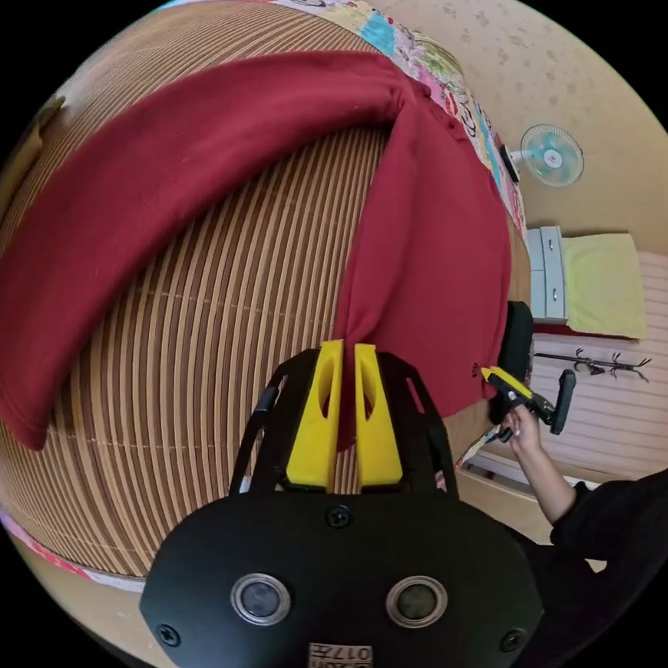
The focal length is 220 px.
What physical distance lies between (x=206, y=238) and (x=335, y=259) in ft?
0.32

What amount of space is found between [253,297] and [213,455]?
4.34 inches

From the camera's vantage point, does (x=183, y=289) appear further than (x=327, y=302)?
No

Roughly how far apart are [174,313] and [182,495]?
12.6cm

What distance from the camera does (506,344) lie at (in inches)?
16.87

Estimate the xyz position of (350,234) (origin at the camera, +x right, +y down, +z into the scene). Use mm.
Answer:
(13, -85, 175)

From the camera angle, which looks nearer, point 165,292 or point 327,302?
point 165,292

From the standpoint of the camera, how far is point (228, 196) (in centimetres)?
11.8

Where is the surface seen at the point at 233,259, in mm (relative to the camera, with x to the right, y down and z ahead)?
(-63, -46, 124)

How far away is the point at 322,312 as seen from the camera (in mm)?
167

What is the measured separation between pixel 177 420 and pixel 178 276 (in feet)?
0.28

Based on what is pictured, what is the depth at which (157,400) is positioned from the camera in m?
0.10

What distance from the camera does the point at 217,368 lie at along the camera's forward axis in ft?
0.40

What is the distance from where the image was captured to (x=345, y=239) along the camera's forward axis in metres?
0.17

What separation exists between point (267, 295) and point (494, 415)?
0.63m

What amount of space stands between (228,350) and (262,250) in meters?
0.07

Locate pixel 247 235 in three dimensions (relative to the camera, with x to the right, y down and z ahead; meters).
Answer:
(-0.056, -0.064, 0.127)

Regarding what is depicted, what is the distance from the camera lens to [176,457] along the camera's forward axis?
4.14 inches

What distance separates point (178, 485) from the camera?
104mm

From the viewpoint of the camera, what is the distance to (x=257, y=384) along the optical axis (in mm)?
139
